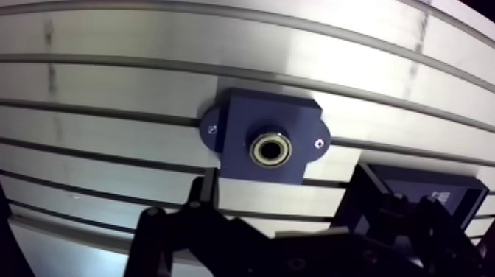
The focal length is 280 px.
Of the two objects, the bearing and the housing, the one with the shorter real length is the bearing.
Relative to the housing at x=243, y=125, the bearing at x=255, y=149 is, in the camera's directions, 0.009 m right, 0.019 m down and 0.000 m back.
